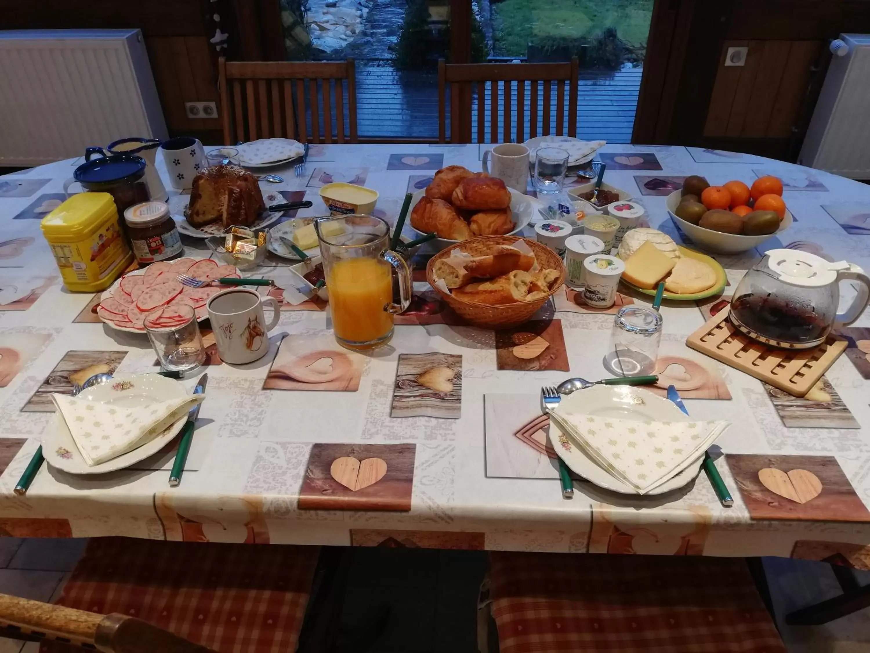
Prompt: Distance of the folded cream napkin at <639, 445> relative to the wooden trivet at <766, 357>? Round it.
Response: About 0.3 metres apart.

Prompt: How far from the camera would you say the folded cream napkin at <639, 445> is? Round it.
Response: Estimated at 1.0 metres.

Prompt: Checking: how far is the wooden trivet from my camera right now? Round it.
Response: It's roughly 1.2 metres from the lens.

